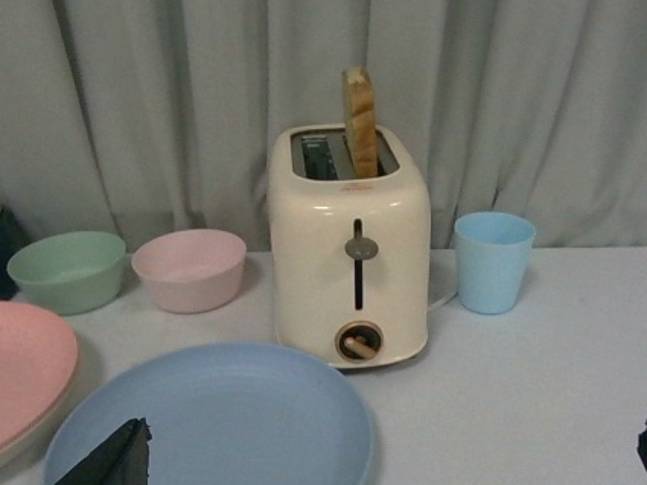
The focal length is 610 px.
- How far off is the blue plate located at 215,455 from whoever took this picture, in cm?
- It's about 43.0 centimetres away.
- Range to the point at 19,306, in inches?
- About 22.4 inches.
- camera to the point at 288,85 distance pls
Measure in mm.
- The point at 288,85 sits about 607 millimetres away.
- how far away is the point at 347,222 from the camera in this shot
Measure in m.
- Somewhere near 0.454 metres.
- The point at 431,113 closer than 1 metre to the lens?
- yep
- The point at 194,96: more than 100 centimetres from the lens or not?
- nope
